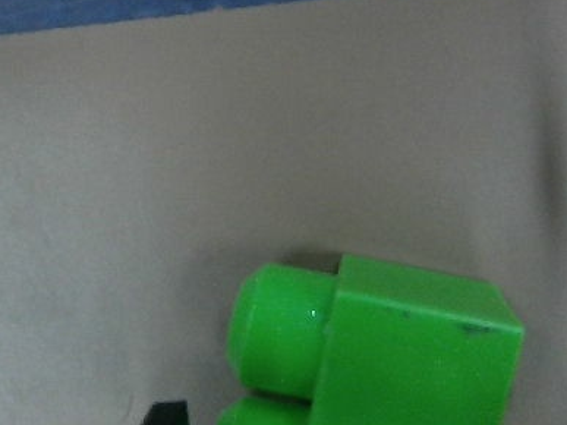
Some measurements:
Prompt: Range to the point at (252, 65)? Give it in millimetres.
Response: 159 millimetres

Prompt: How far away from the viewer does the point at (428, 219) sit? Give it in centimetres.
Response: 16.2 centimetres

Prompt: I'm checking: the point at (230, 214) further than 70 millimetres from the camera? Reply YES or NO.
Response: YES

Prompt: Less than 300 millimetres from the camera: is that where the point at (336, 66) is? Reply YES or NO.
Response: YES

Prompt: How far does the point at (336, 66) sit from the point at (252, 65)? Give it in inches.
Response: 0.8 inches

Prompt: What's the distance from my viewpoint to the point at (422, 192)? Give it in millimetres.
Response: 161 millimetres

